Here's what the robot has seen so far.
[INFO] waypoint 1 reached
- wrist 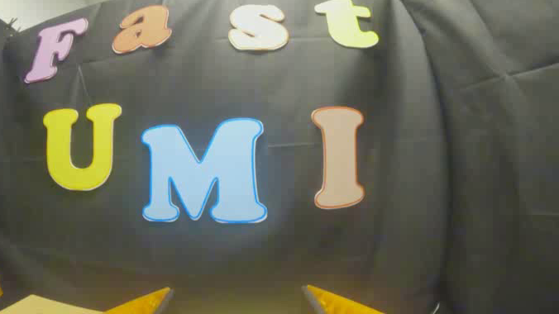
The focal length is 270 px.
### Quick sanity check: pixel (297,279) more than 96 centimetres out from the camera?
No

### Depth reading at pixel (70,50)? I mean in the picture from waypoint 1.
~66.1 centimetres

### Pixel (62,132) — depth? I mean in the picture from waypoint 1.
~60.8 centimetres

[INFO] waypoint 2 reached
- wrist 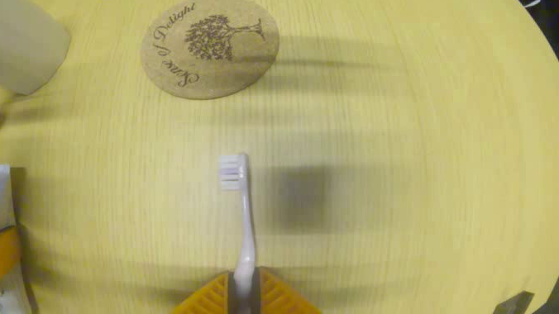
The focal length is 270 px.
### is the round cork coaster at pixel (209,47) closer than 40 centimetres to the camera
Yes

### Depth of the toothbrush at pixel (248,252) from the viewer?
~14.4 centimetres

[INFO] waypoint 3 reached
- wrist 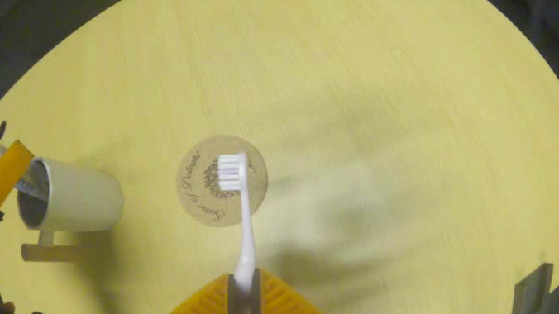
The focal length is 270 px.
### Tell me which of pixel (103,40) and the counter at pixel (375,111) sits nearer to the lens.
The counter at pixel (375,111)

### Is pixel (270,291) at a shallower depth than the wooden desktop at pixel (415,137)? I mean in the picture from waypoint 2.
Yes

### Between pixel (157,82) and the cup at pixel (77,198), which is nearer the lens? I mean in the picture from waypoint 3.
The cup at pixel (77,198)

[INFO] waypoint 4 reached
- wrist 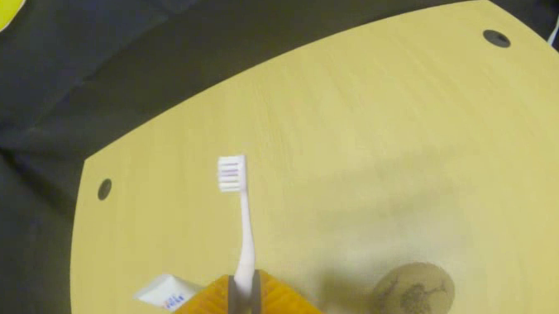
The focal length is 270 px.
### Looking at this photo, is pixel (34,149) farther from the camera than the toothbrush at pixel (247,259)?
Yes

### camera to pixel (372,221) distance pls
~27.1 centimetres

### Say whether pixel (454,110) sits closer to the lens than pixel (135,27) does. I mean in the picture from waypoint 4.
Yes

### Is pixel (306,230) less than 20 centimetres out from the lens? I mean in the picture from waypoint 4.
No

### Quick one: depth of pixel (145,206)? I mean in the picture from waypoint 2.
~14.5 centimetres

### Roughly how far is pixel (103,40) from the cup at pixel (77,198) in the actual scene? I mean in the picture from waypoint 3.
~34.5 centimetres

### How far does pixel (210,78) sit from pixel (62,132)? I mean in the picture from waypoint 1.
~47.3 centimetres

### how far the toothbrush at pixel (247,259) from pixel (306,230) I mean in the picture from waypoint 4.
~15.8 centimetres

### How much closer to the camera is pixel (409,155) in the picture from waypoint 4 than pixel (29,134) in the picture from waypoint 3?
5.1 centimetres

